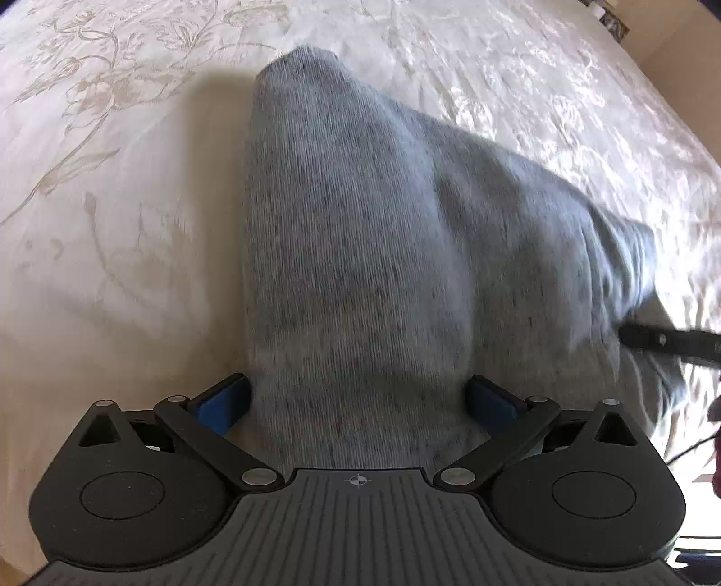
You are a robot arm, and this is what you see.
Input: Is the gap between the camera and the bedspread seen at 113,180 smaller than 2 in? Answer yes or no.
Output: No.
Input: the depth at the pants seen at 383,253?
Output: 4.7 in.
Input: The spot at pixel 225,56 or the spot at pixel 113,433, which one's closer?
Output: The spot at pixel 113,433.
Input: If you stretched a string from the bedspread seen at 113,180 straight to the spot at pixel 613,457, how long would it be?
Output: 8.1 in.
